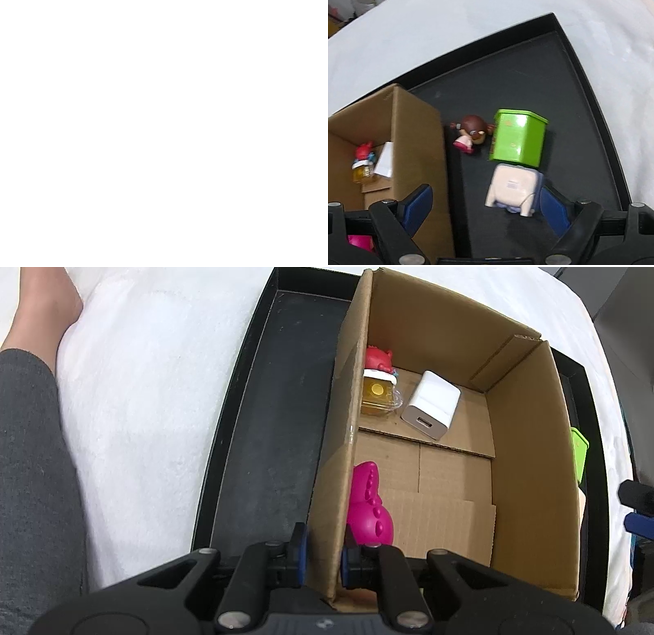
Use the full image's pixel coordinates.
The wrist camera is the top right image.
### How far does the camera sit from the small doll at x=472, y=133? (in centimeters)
Approximately 25.4 cm.

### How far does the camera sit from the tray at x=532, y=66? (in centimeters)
Estimated at 28.9 cm.

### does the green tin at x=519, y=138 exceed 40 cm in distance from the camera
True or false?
False.

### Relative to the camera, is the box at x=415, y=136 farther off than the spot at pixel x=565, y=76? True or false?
False.

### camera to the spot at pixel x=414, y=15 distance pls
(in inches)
Around 17.7 in.

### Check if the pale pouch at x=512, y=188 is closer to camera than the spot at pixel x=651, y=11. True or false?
True.

